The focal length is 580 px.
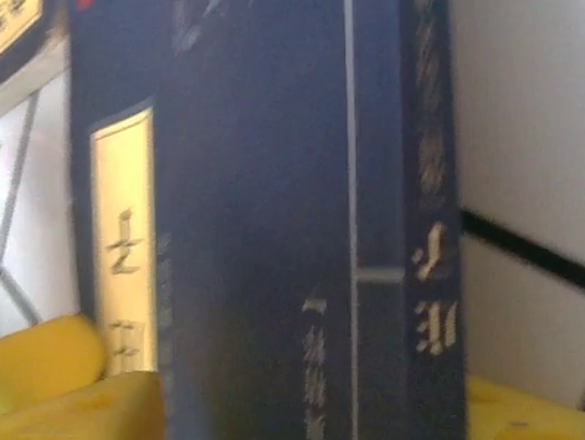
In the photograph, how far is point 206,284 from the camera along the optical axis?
0.366 feet

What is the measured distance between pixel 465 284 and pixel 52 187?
0.15m

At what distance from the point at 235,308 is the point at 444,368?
4.4 cm

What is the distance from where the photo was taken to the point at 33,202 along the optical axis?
207mm

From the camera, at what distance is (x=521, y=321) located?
9.2cm

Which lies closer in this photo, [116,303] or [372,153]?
[372,153]

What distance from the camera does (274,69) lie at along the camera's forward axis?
0.09 m

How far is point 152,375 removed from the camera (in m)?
0.09

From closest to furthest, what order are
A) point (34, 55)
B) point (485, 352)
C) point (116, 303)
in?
point (485, 352) → point (116, 303) → point (34, 55)

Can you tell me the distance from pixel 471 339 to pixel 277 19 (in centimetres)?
6.0

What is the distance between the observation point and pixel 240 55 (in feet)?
0.33

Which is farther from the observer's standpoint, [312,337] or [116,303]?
[116,303]

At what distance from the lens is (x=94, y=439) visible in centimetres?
6.9

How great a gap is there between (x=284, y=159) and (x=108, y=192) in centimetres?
7.7

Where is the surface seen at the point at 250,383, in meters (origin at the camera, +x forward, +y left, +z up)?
(0.100, 0.007, -0.027)

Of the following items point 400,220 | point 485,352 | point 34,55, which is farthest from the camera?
point 34,55

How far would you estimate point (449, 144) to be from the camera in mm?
68

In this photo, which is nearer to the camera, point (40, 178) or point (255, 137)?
point (255, 137)

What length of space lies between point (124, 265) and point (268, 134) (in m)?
0.07

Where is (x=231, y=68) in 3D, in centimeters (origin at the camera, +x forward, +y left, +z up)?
(10.3, 1.1, 2.7)

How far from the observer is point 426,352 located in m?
0.07

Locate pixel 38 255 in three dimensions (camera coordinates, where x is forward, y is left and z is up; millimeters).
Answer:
(203, 90, -12)

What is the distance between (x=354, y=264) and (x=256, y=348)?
0.099 feet
